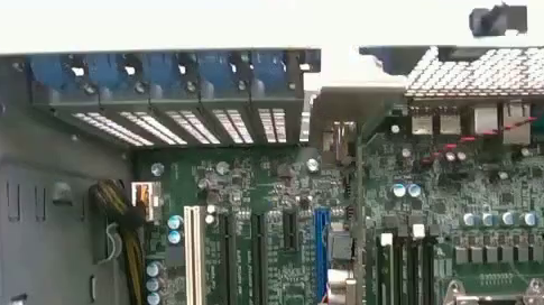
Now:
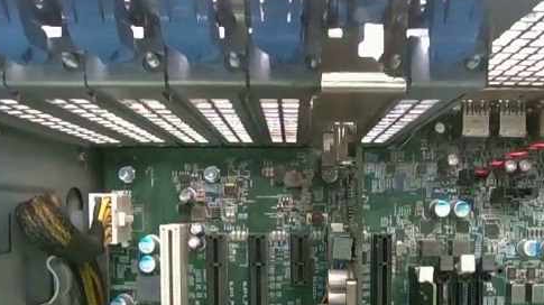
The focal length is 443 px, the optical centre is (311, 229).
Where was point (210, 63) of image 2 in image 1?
[226, 87]
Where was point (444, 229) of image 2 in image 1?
[402, 207]
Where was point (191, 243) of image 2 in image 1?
[207, 220]
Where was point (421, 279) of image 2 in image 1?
[383, 243]
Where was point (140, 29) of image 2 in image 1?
[183, 68]
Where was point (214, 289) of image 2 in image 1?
[226, 256]
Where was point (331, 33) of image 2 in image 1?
[302, 67]
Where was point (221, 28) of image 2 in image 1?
[233, 66]
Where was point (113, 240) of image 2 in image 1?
[150, 217]
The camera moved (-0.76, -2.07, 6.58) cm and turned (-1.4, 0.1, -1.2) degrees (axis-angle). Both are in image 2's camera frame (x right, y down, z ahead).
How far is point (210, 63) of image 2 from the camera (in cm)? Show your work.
In image 1: (226, 87)
Lens distortion: small
Corrected for the turn = (226, 87) rotated by (1.4, -0.1, 1.2) degrees = (228, 73)
Shift in x = 228 - 210 = 18 px
Pixels from centre = 228 - 311 = -83 px
Depth = (focal length * move right - pixels from centre * move ahead) / shift = (443 * (-0.76) - (-83) * 6.58) / 18 = (-336.68 - (-546.14)) / 18 = 209.46 / 18 = 11.6 cm
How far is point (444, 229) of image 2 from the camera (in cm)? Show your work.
In image 1: (402, 207)
Lens distortion: small
Corrected for the turn = (402, 207) rotated by (1.4, -0.1, 1.2) degrees = (402, 198)
Shift in x = 402 - 444 = -42 px
Pixels from centre = 402 - 311 = 91 px
Depth = (focal length * move right - pixels from centre * move ahead) / shift = (443 * (-0.76) - 91 * 6.58) / (-42) = (-336.68 - 598.78) / (-42) = -935.46 / (-42) = 22.3 cm
